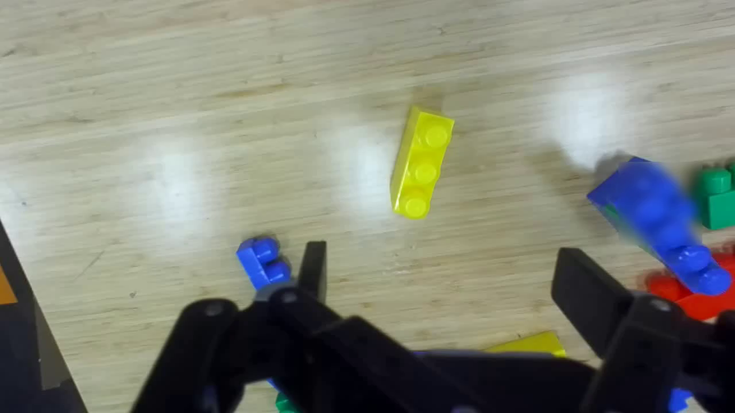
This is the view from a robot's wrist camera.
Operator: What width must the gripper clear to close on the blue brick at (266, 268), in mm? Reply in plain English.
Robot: It's about 41 mm across.
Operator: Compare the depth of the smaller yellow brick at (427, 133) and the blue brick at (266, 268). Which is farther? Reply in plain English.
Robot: The blue brick is the farther one.
